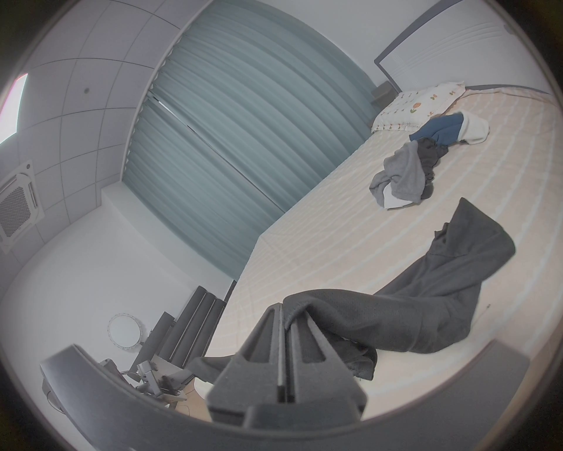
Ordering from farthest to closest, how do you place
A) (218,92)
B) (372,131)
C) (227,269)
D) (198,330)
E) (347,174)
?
(227,269) → (198,330) → (218,92) → (372,131) → (347,174)

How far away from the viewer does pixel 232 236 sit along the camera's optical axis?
2.148m

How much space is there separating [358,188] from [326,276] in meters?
0.468

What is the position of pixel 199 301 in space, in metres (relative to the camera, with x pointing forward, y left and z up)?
(2.020, 1.249, -1.157)

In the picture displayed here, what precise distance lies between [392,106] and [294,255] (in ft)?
4.153

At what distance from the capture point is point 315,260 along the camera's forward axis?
58.1 centimetres

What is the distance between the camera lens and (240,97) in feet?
4.103

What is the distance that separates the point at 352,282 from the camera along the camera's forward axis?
0.373 m

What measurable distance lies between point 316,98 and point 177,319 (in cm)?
326.2

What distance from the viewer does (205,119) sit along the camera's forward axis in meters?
1.385

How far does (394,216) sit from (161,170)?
8.491 ft

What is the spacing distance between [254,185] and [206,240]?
4.148 feet

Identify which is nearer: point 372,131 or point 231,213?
point 372,131

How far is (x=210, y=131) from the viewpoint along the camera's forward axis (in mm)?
1453

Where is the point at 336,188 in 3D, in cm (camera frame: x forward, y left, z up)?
(91.0, -35.1, 23.4)

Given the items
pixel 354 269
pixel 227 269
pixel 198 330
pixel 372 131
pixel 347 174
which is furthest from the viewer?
pixel 227 269

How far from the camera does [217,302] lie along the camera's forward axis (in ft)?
7.178

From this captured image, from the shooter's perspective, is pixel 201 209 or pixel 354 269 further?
pixel 201 209

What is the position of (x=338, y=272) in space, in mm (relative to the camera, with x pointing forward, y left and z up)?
(441, -177, -144)

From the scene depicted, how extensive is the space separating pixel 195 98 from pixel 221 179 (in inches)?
40.32

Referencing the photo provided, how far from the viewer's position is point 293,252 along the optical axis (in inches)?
30.50

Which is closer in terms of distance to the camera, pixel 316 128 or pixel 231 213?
pixel 316 128

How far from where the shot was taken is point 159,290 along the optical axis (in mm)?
1829
